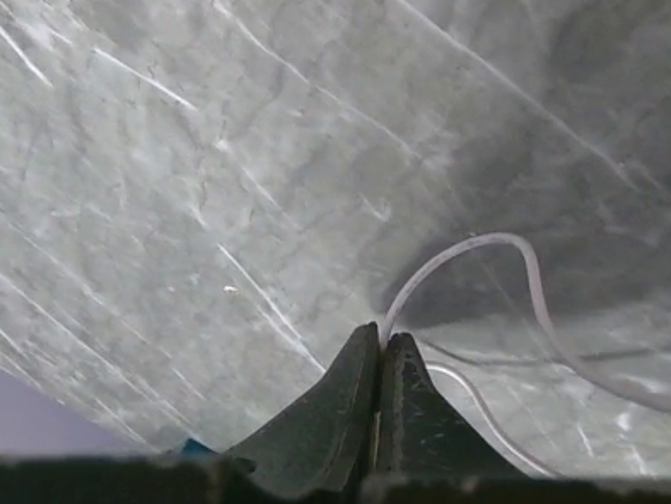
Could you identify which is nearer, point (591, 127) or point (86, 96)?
point (591, 127)

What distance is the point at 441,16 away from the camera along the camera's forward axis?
0.09 m

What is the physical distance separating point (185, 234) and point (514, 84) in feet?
0.31

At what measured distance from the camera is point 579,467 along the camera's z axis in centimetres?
17.6

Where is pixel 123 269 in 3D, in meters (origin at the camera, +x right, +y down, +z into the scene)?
(-0.058, 0.005, 0.193)

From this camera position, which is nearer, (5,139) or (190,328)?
(5,139)

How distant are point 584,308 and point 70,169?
0.394 feet

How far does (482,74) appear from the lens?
0.10 m

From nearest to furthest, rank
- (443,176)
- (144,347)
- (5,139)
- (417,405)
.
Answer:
(417,405), (443,176), (5,139), (144,347)

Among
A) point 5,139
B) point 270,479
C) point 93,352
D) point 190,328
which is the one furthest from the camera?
point 93,352

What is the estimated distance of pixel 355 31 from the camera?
0.10m

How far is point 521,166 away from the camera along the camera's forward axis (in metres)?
0.11

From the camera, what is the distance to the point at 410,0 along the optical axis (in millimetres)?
93

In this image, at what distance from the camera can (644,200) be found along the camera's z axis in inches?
3.99

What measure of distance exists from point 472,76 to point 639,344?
2.65 inches

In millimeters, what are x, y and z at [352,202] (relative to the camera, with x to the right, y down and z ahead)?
(4, -10, 131)

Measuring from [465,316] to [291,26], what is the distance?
0.237 ft

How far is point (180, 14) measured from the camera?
114 millimetres

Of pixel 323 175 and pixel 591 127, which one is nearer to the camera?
pixel 591 127

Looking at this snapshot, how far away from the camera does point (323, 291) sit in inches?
6.30

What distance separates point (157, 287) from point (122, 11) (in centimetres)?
9.1

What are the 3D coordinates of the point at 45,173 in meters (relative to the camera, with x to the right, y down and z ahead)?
(-0.069, -0.019, 0.170)

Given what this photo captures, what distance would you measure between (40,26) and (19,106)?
0.03 metres
